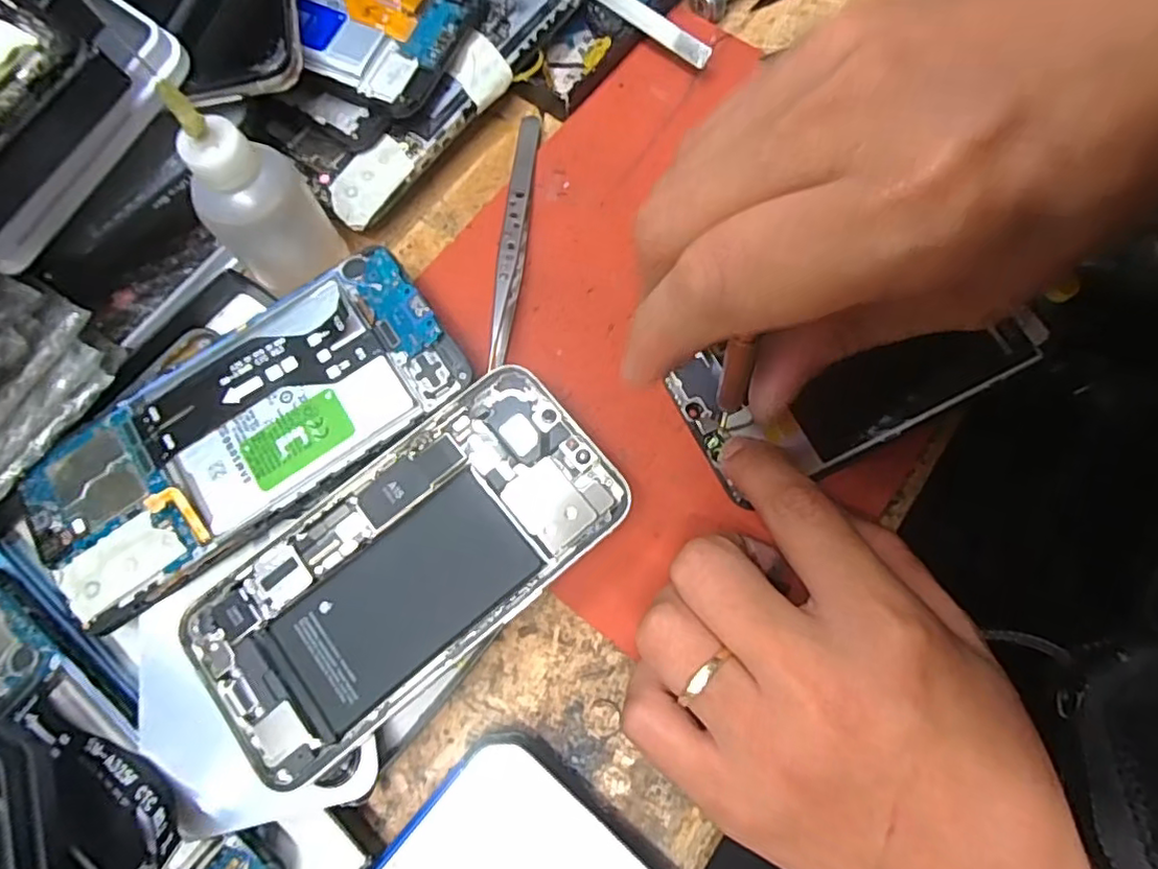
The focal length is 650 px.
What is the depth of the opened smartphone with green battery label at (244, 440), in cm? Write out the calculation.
Opposite edges: (42, 565), (435, 312)
True span parallel to the image plane ≈ 16.4 cm
Apparent span = √((435 - 42)² + (565 - 312)²) = 467 px
Depth = focal length · true span / apparent span = 650 · 16.4 / 467 = 22.8 cm
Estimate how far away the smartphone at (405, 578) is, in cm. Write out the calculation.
Opposite edges: (223, 720), (576, 422)
True span parallel to the image plane ≈ 15.3 cm
Apparent span = √((576 - 223)² + (720 - 422)²) = 462 px
Depth = focal length · true span / apparent span = 650 · 15.3 / 462 = 21.5 cm
